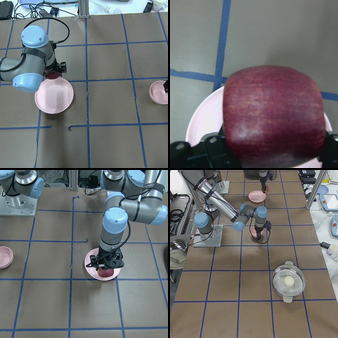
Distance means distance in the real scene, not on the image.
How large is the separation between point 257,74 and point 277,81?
0.048ft

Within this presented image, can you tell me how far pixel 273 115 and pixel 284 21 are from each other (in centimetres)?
15.4

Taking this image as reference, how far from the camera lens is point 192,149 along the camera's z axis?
3.93 inches

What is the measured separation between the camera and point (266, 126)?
9.5cm

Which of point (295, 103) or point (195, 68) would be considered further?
point (195, 68)

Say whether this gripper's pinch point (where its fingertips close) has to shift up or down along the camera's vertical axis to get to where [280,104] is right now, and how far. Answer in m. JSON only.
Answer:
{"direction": "up", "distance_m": 0.026}

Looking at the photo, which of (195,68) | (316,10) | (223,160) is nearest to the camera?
(223,160)

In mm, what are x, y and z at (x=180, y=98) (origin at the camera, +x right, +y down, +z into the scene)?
(-106, 21, 239)

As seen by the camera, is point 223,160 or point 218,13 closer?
point 223,160

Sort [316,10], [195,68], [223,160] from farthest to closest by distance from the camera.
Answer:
1. [195,68]
2. [316,10]
3. [223,160]

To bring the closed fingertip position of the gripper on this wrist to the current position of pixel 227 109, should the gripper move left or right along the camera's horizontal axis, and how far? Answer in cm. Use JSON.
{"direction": "left", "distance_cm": 3.2}

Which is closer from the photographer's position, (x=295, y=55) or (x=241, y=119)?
(x=241, y=119)

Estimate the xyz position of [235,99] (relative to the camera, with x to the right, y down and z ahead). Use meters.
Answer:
(-0.011, 0.010, 0.103)

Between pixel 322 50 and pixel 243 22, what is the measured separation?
110mm

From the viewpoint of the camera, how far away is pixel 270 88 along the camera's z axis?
101 mm

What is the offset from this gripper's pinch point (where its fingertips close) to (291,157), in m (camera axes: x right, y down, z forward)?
(0.008, 0.007, -0.059)

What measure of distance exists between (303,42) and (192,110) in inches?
7.22

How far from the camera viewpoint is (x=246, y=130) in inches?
3.78

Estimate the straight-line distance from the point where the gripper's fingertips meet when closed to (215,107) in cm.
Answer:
9.0

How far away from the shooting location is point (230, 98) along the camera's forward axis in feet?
0.344

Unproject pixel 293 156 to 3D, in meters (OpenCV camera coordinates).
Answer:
(0.024, 0.045, 0.101)

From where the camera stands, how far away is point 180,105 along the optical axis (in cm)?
24.1

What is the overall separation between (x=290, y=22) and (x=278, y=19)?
0.051 ft

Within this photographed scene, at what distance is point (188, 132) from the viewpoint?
0.215 meters

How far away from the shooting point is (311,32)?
0.211m

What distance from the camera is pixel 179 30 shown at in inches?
8.67

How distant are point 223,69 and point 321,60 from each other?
13.4 centimetres
